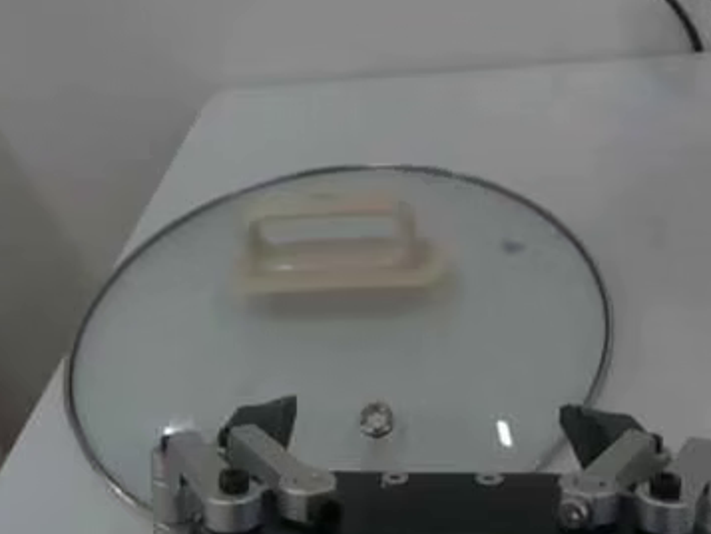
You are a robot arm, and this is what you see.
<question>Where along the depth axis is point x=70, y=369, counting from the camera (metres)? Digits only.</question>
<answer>0.339</answer>
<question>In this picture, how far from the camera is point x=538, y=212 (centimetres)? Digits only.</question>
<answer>39.9</answer>
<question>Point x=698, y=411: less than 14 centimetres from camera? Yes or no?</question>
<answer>No</answer>
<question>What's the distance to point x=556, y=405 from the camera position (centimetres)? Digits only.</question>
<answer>28.1</answer>
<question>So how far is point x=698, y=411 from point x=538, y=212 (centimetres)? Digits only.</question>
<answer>16.0</answer>
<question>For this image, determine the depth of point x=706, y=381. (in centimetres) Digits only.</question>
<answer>28.7</answer>
